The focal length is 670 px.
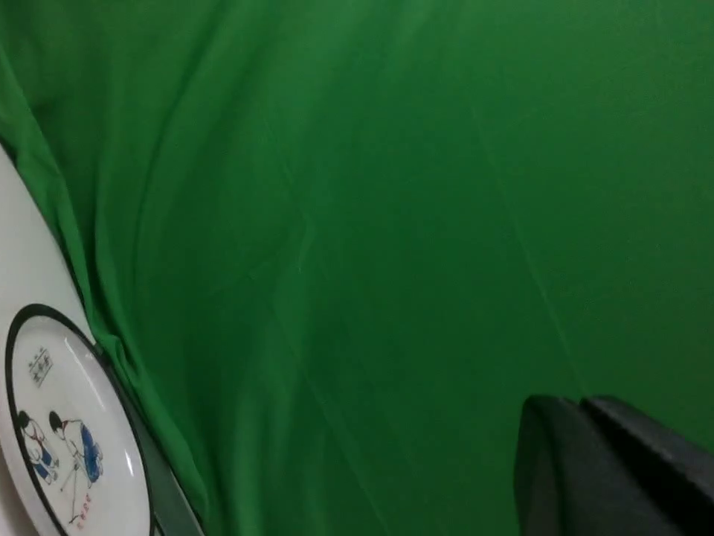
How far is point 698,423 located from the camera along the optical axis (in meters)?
0.650

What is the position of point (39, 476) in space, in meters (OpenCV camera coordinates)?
(-0.187, 0.123, 0.387)

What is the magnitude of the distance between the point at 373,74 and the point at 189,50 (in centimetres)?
16.8

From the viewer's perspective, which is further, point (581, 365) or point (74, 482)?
point (581, 365)

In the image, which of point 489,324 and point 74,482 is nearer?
point 74,482

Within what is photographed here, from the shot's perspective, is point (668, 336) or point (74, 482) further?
point (668, 336)

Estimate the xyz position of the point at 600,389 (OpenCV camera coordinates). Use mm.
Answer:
(231, 116, 654)

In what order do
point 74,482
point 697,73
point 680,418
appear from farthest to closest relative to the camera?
point 680,418 → point 697,73 → point 74,482

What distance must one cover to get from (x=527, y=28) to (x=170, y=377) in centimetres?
45.6

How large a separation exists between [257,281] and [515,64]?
30.5 cm

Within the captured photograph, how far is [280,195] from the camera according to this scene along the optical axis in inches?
25.04

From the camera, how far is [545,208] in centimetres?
61.8

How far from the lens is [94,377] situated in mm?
507

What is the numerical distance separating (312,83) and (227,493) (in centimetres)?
41.2

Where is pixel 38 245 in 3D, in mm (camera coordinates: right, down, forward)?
(-268, -19, 552)

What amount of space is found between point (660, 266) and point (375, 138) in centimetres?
28.0

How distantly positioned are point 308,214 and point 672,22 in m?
0.350

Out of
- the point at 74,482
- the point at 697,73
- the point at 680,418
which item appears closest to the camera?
the point at 74,482

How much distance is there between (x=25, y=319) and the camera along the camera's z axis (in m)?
0.413

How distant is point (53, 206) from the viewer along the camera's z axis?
592mm

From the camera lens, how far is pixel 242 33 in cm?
60.6

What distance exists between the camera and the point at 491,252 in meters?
0.636

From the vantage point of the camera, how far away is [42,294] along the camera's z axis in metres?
0.519
